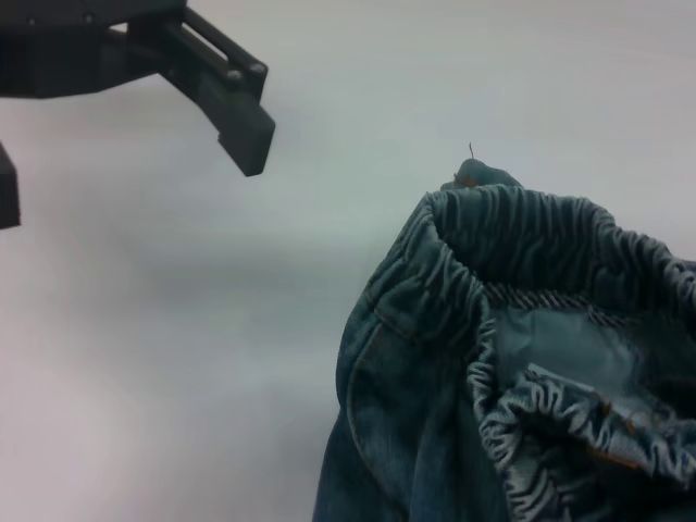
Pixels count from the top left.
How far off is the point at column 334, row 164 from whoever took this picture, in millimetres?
Roughly 384 mm
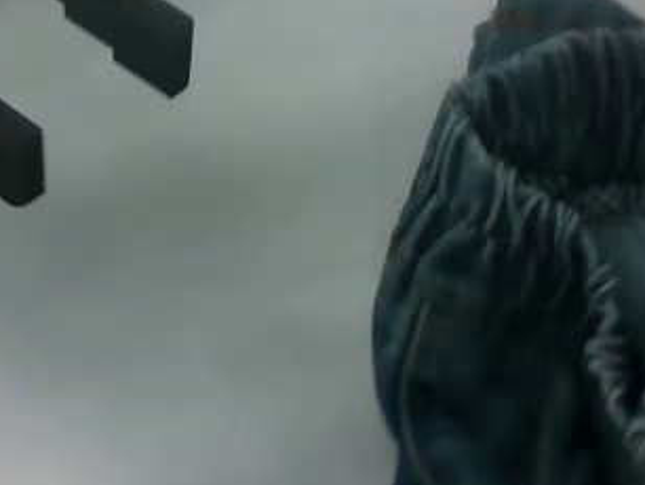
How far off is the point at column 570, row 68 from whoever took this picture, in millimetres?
Roughly 314 mm
